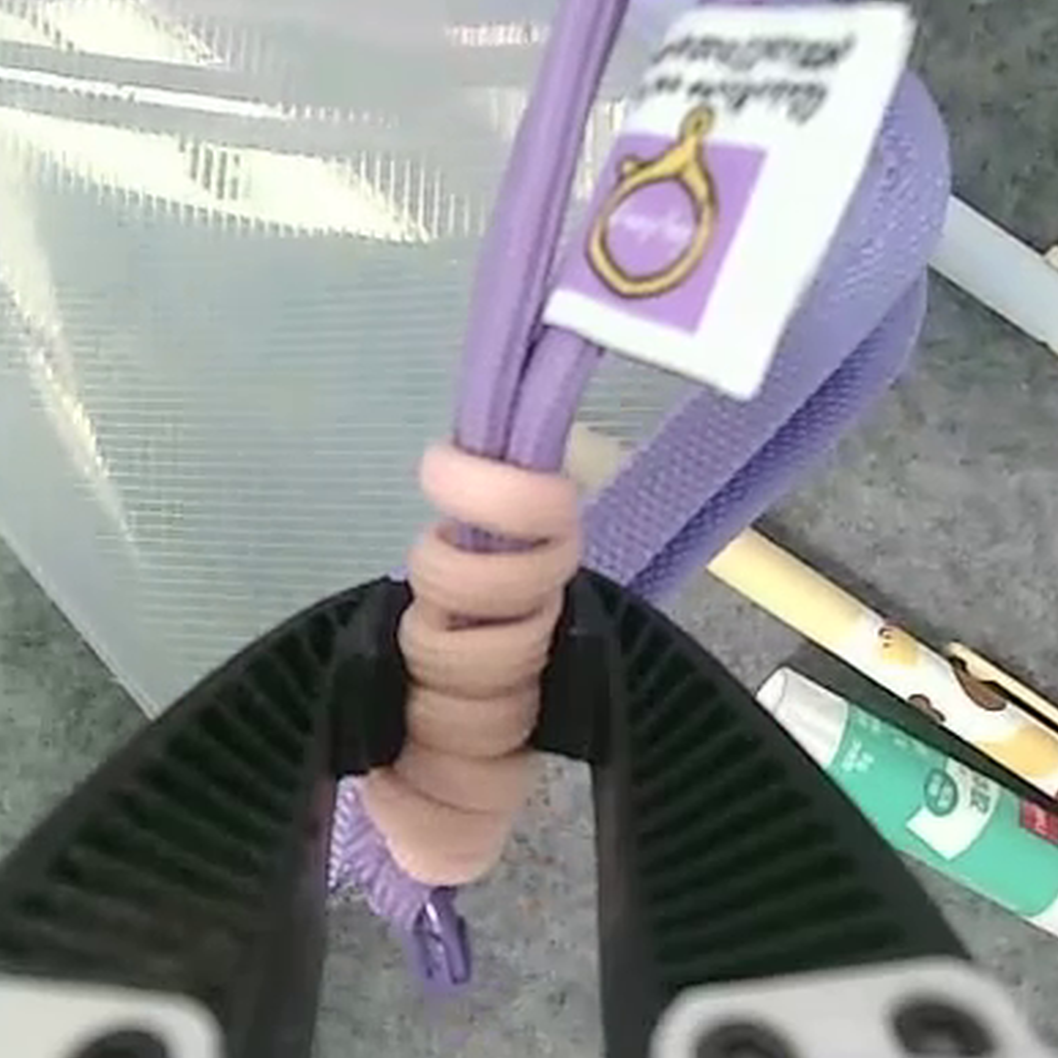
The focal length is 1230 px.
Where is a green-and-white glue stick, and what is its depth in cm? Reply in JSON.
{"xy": [955, 821], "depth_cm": 22.1}
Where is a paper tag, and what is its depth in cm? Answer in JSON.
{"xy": [742, 151], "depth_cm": 9.3}
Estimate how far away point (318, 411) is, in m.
0.238
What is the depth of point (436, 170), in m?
0.231
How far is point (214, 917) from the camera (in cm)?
8.3
